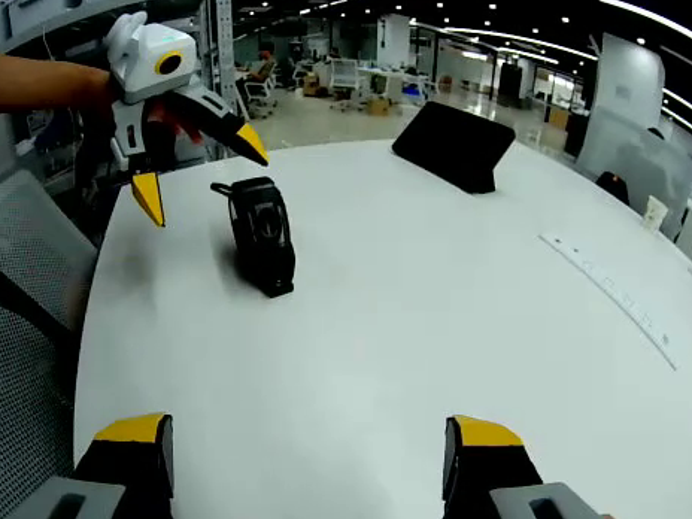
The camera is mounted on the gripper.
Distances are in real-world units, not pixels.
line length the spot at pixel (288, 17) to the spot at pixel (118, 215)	6.1 metres
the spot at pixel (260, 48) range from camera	4.7 metres
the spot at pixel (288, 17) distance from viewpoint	4.6 metres
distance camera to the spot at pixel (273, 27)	4.6 metres
